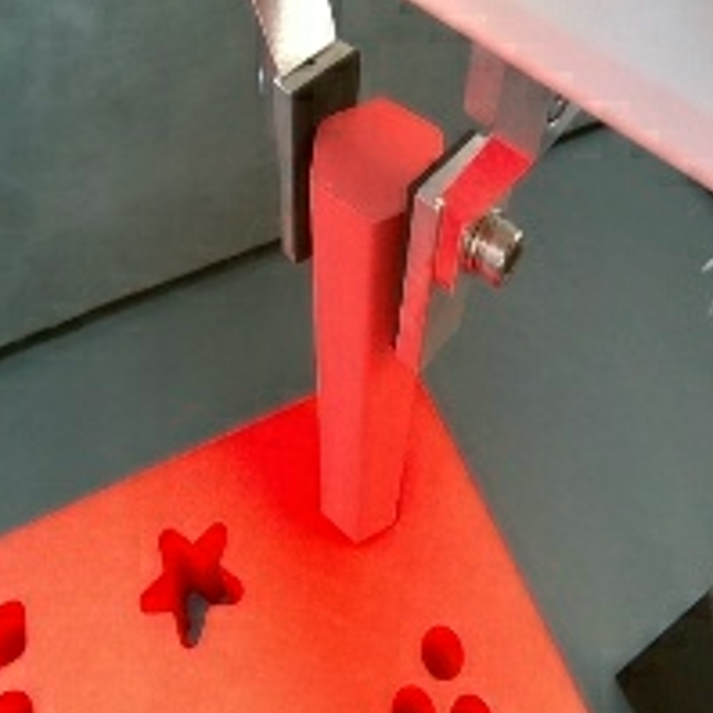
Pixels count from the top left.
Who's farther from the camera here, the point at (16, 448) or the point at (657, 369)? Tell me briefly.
the point at (657, 369)
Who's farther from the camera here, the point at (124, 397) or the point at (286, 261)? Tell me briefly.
the point at (286, 261)
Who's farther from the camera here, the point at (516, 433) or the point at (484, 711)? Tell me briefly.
the point at (516, 433)
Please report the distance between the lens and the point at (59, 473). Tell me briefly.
I'd estimate 10.9 inches.
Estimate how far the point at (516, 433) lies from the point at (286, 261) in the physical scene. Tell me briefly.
The distance is about 6.3 inches.
